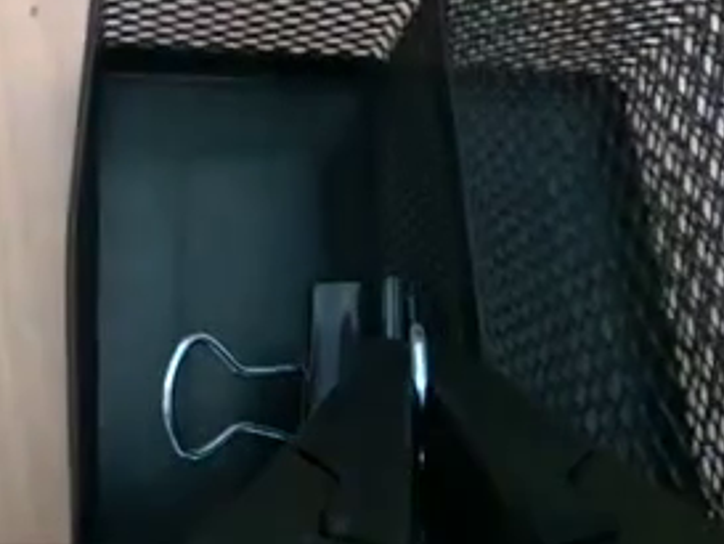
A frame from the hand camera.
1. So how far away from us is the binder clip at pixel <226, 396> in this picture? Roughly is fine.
14 cm
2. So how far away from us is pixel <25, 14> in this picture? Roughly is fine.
15 cm
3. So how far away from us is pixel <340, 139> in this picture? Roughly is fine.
16 cm
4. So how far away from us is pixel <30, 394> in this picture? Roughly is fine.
13 cm
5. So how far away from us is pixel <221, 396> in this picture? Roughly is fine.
14 cm
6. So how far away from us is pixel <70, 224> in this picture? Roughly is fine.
14 cm
